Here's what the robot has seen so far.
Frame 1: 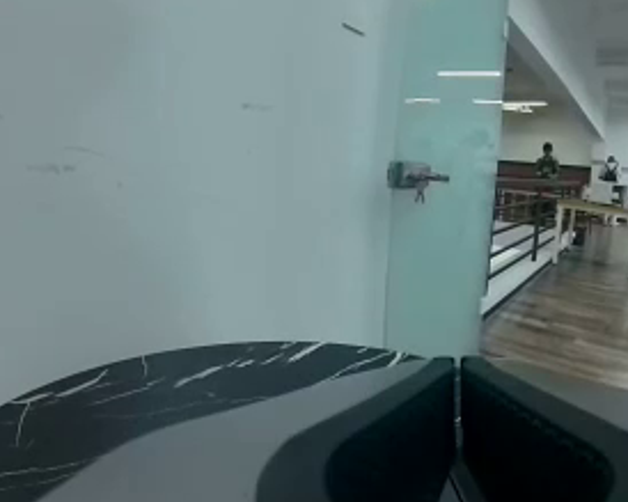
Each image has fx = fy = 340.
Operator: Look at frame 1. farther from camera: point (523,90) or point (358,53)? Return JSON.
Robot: {"result": "point (523,90)"}
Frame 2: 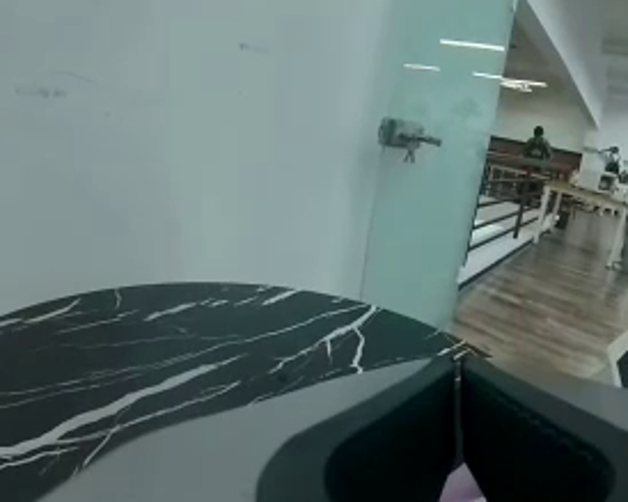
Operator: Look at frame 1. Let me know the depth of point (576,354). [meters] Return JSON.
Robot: {"result_m": 1.919}
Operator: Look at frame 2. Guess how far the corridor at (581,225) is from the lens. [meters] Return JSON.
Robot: {"result_m": 2.986}
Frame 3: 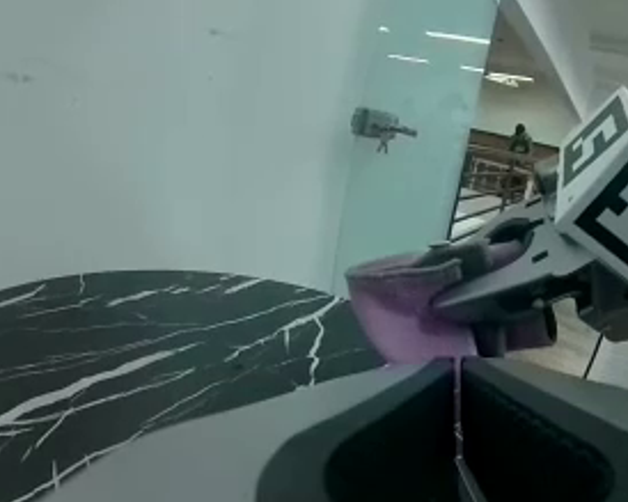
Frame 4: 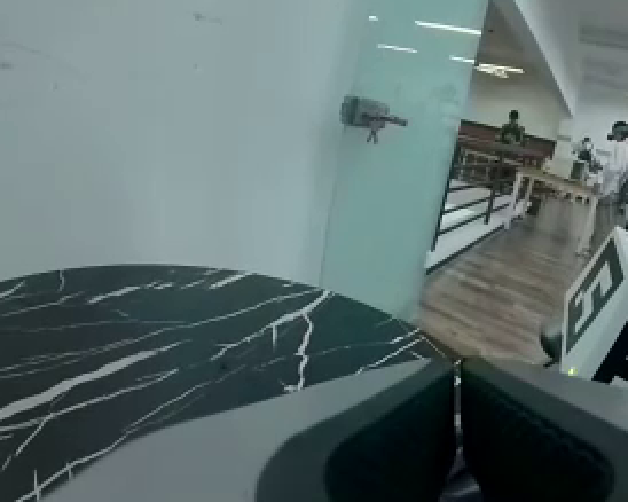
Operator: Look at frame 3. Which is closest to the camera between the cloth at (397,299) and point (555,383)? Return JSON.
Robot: {"result": "point (555,383)"}
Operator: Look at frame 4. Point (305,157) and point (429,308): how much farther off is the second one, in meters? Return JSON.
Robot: {"result_m": 1.320}
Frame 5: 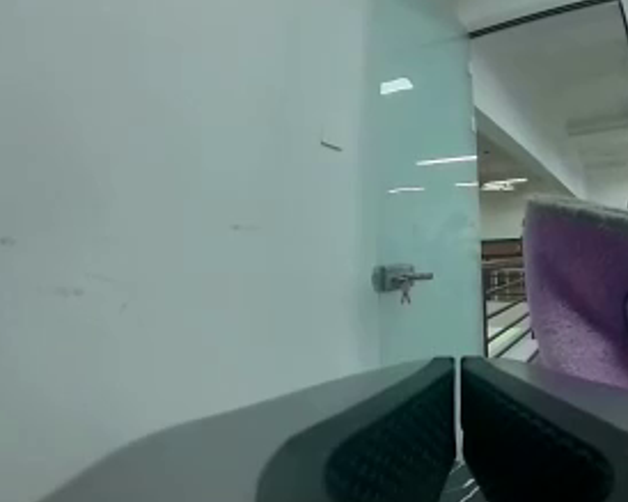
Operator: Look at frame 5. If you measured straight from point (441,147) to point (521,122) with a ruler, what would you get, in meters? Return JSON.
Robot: {"result_m": 1.305}
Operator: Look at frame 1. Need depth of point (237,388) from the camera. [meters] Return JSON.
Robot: {"result_m": 0.518}
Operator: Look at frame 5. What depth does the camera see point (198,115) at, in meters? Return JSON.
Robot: {"result_m": 0.801}
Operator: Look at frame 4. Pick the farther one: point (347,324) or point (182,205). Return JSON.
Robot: {"result": "point (182,205)"}
